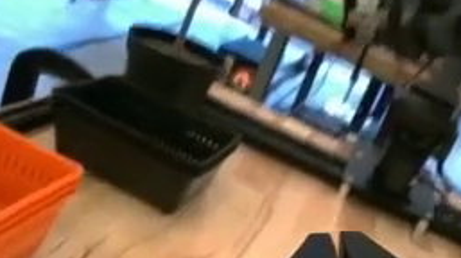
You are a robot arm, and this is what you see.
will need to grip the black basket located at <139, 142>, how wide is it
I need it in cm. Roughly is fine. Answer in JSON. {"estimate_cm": 16}
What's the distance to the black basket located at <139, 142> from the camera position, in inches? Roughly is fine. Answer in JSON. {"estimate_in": 21}
